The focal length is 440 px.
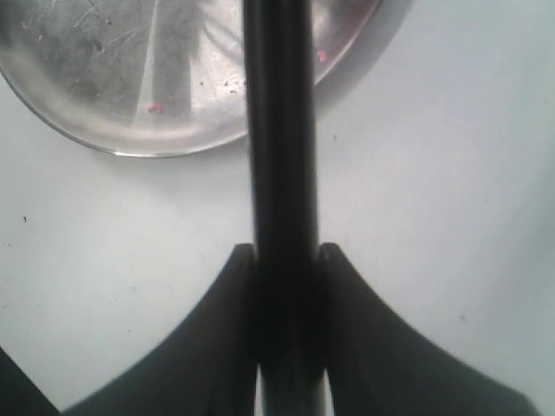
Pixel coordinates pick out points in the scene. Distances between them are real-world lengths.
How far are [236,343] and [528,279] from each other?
0.537 ft

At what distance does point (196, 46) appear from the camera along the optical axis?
239 millimetres

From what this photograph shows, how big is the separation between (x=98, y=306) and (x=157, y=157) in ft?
0.306

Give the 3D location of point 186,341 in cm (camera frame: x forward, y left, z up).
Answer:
(7.8, 1.6, -2.3)

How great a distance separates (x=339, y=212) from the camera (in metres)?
0.217

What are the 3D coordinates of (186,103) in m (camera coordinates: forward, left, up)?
(0.239, 0.050, 0.057)

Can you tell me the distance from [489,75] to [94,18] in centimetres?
21.7

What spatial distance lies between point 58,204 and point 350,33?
7.57 inches

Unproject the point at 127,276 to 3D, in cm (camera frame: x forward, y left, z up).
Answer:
(25.1, 8.4, -3.9)

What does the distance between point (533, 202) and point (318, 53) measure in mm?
119

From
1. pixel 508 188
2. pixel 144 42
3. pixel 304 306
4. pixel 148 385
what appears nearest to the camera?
pixel 148 385

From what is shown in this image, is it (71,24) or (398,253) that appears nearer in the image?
(398,253)

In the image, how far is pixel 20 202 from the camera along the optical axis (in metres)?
0.272

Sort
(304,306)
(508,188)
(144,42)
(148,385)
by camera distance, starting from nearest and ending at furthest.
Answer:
1. (148,385)
2. (304,306)
3. (508,188)
4. (144,42)

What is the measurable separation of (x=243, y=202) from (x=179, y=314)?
0.232ft

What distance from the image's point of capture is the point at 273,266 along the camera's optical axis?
0.338 ft

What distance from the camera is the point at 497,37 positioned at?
198 millimetres

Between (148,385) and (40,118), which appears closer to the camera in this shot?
(148,385)

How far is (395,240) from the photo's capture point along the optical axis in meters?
0.210

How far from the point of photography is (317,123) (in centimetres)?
22.0

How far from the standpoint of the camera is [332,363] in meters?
0.069

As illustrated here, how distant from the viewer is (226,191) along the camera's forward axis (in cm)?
23.3
